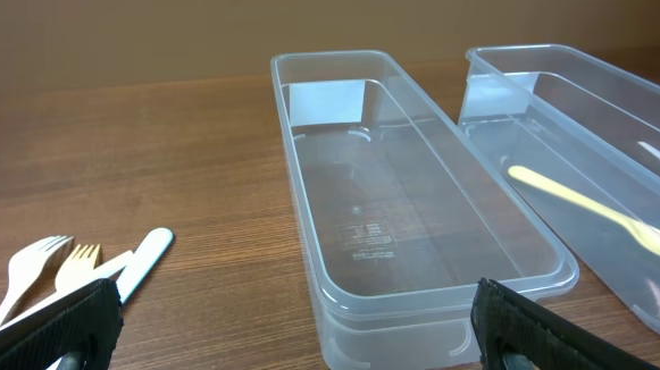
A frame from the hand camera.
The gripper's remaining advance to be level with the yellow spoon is 214 mm.
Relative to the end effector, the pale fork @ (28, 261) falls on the left.
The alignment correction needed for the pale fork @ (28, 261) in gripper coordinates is 211 mm left and 121 mm down.
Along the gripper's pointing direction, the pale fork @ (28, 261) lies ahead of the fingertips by 154 mm.
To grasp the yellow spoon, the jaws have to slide right.
